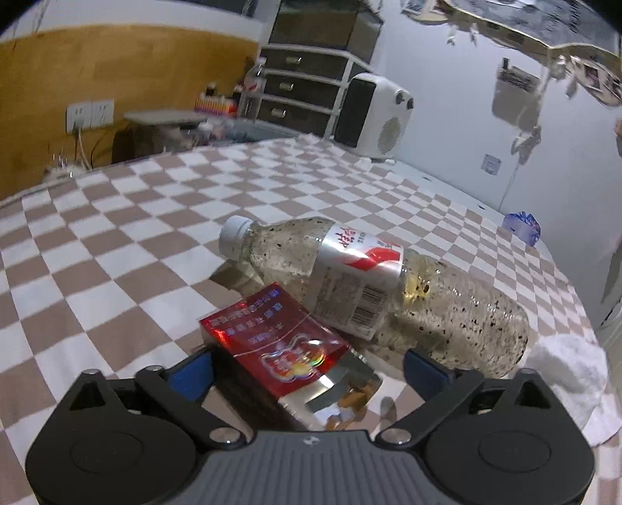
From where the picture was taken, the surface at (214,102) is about eighty-six centimetres away.
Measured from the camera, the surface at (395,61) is seventy-two centimetres away.
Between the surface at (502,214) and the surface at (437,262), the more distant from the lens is the surface at (502,214).
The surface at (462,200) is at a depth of sixty-nine centimetres.
